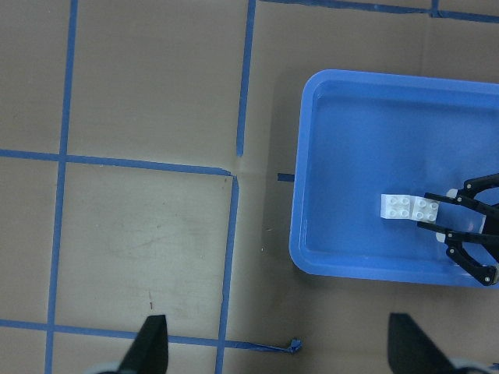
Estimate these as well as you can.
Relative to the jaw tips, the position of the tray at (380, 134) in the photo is higher.
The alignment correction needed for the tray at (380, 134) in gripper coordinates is 6 inches to the right and 4 inches up.
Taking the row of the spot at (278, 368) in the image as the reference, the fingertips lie above it.
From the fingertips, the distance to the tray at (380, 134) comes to 15 inches.
